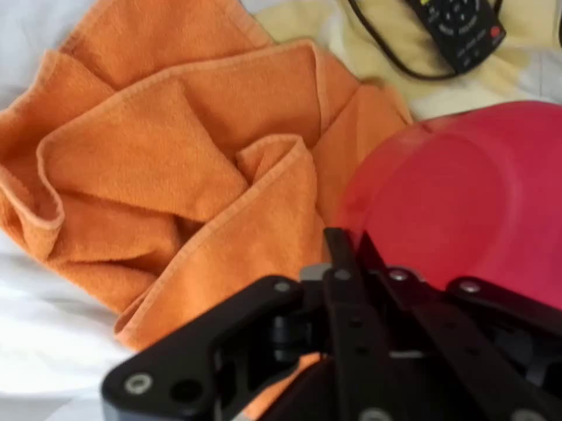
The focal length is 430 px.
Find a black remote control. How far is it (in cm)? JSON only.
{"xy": [461, 21], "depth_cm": 34.5}
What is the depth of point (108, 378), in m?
0.086
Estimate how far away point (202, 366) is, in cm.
9.0
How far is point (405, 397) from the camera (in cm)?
7.8
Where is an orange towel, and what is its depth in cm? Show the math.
Pixel: (182, 141)
Edge pixels: (62, 275), (295, 42)
Apparent size = √((295 − 62)² + (275 − 42)²) = 330 px
Actual size ≈ 23.8 cm
Distance = focal length × actual size ÷ apparent size = 430 × 23.8 ÷ 330 = 31.0 cm
